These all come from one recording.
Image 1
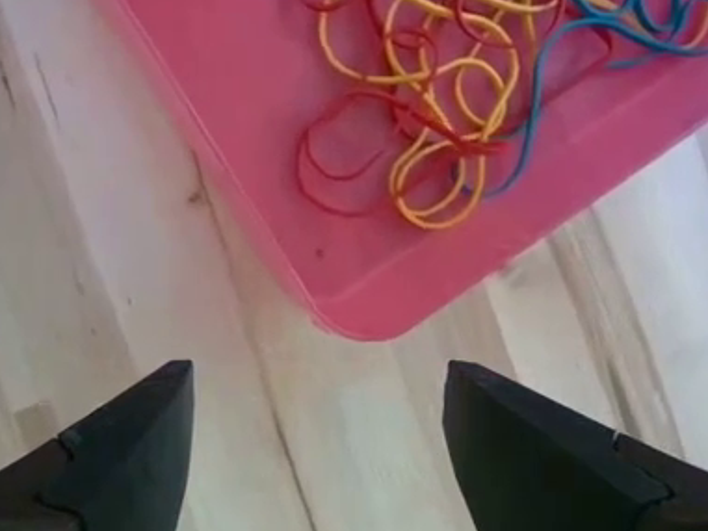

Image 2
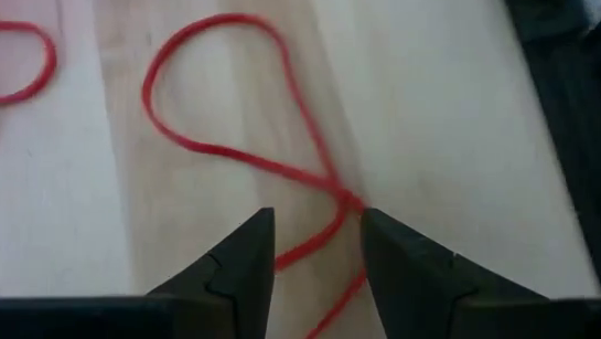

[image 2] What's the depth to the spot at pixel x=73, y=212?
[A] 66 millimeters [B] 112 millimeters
[B]
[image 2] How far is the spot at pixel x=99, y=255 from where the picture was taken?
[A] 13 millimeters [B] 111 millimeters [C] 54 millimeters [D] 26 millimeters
[B]
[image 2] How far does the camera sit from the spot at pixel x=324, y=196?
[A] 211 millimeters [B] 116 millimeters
[B]
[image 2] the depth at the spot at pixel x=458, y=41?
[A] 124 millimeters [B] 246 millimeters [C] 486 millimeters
[A]
